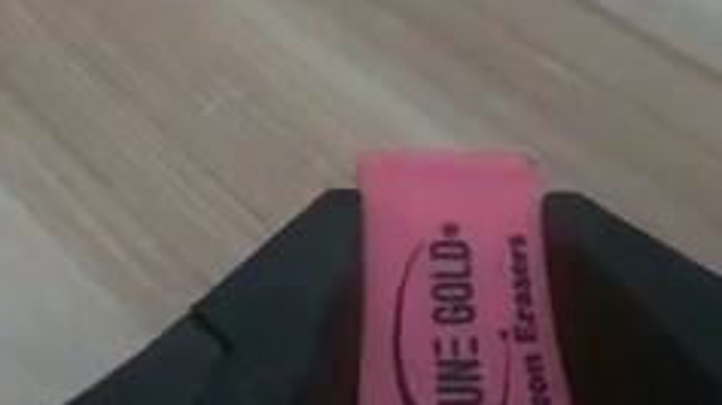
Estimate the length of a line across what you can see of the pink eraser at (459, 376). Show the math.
Actual span ≈ 1.8 cm
Edges: (361, 376), (562, 376)
Apparent span = 562 − 361 = 201 px
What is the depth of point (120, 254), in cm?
9.8
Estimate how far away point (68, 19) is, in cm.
11.9
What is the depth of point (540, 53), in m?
0.12
